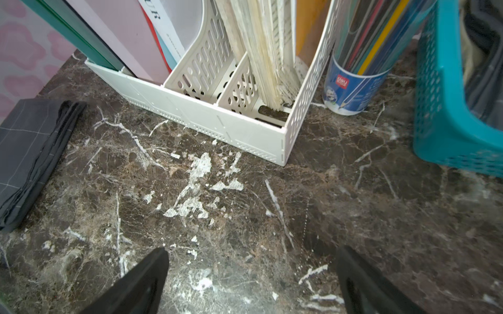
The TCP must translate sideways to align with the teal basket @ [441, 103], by 155 millimetres to the right.
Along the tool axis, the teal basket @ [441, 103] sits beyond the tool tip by 85 millimetres.
